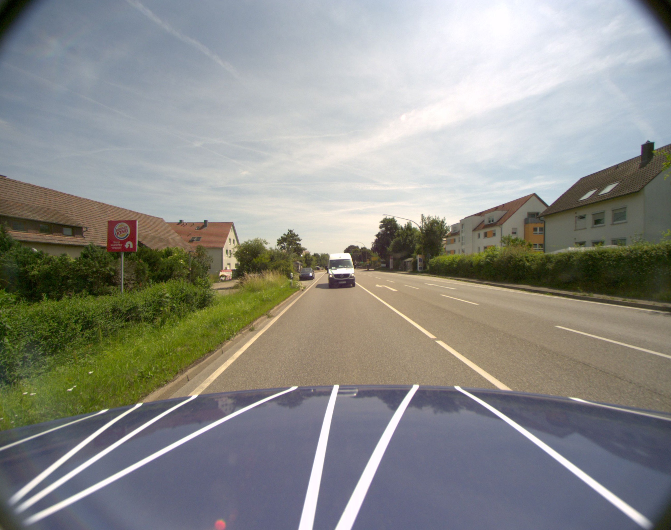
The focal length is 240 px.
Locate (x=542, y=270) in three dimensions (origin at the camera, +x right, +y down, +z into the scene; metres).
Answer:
(11.03, 0.16, 12.64)

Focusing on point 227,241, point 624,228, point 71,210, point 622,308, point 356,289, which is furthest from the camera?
point 227,241

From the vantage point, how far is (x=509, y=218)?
4092 cm

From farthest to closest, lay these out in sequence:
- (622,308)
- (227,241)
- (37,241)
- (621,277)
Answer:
(227,241), (37,241), (621,277), (622,308)

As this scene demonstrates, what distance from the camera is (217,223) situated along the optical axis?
52339mm

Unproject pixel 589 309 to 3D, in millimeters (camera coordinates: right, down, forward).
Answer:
(8283, 1369, 7721)

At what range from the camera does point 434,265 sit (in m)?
31.4

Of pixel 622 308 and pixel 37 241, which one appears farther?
pixel 37 241

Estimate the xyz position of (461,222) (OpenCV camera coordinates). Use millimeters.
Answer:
(28408, -10232, 53458)

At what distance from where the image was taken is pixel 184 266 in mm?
24623

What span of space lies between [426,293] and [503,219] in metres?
39.5

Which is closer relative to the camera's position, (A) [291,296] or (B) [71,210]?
(A) [291,296]

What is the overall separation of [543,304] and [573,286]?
13.1ft

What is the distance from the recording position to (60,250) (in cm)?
2087

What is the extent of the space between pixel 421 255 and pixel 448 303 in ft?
105

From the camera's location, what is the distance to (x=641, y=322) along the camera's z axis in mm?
6193

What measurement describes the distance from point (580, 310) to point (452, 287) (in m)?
8.29

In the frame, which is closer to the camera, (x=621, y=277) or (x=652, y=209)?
(x=621, y=277)

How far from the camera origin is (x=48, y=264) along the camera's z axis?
49.5 feet

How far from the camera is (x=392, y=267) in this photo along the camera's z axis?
56.9 m

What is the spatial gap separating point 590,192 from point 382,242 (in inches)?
1562

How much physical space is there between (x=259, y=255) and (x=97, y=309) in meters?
21.2

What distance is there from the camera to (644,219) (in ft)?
65.3
